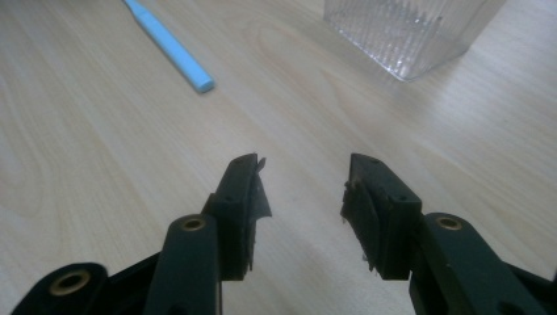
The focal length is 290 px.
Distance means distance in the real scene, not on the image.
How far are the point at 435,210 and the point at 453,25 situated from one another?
4.68 inches

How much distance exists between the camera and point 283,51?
0.22 meters

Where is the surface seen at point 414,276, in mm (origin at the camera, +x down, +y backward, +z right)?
(31, -73, 35)

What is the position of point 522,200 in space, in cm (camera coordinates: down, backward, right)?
(2.4, -16.1, 13.8)

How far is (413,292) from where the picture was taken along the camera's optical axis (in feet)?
0.24

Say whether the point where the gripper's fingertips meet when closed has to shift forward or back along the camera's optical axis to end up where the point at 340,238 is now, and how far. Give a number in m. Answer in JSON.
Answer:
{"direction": "forward", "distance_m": 0.035}

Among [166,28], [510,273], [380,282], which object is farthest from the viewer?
[166,28]

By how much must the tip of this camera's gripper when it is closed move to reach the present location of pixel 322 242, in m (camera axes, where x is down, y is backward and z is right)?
(0.037, -0.034, 0.014)

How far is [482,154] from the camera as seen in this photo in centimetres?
17.7

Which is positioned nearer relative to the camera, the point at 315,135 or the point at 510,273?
the point at 510,273

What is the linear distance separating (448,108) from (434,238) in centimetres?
16.3

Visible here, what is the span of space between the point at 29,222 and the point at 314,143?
16.1 cm

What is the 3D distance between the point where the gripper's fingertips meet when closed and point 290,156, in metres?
0.06

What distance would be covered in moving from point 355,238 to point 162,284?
0.380 feet

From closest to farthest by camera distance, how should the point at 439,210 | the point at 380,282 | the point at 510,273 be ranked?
the point at 510,273, the point at 380,282, the point at 439,210

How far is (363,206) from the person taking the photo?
0.291 ft

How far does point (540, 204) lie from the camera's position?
0.16 metres

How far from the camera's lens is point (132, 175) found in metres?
0.16

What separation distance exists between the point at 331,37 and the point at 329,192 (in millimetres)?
139

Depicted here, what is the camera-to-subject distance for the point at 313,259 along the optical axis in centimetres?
14.2

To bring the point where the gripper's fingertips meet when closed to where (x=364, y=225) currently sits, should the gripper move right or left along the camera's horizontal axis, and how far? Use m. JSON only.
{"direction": "right", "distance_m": 0.018}

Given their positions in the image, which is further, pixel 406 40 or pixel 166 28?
pixel 166 28

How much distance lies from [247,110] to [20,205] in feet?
0.45

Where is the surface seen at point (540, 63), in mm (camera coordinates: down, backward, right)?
(-74, -223, 206)

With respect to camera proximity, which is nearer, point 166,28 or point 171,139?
point 171,139

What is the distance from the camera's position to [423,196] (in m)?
0.16

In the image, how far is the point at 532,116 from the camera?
19.3cm
